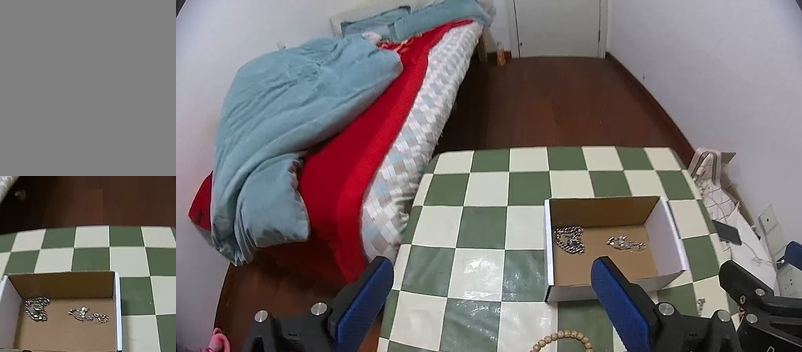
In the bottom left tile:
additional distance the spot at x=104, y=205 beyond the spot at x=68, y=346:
99.3 cm.
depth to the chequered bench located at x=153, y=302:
32.0 cm.
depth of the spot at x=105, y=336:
28.8 cm.
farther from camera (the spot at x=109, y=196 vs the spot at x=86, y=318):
The spot at x=109, y=196.
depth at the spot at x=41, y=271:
38.5 cm.
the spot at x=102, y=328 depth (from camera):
29.7 cm.
